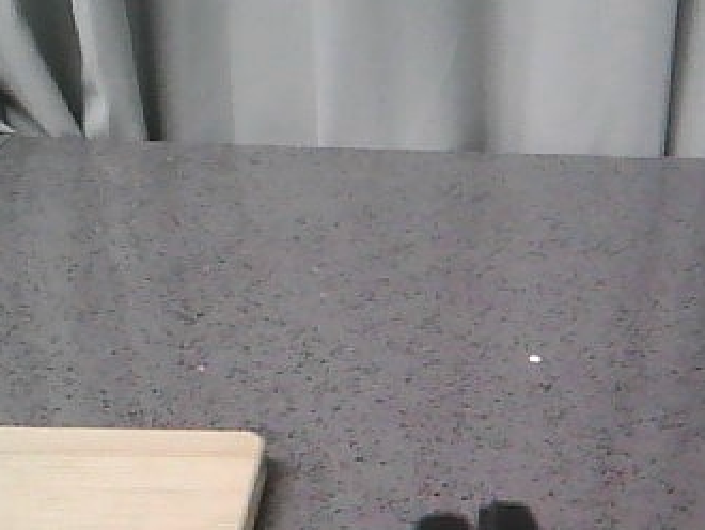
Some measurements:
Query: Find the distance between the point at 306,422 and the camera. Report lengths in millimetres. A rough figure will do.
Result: The depth is 452 millimetres.
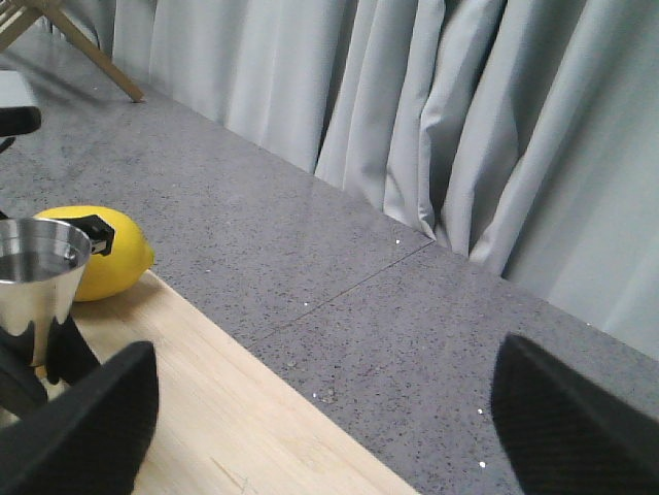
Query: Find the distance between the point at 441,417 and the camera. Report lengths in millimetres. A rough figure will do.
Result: The depth is 364 millimetres.
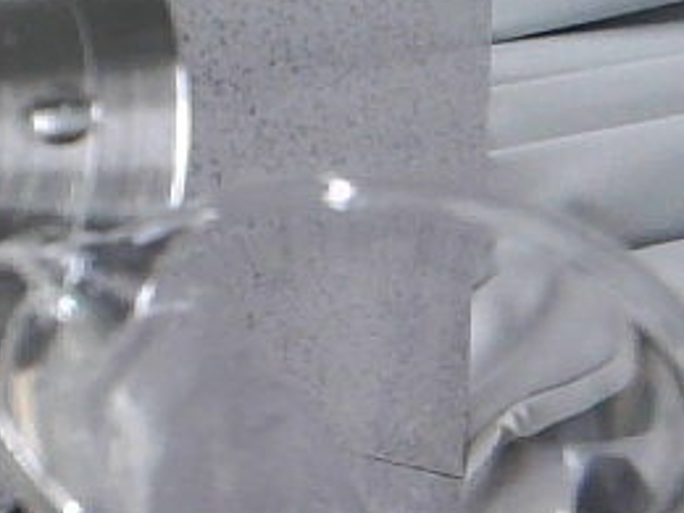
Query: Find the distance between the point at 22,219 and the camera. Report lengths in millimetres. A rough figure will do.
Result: The depth is 117 millimetres.
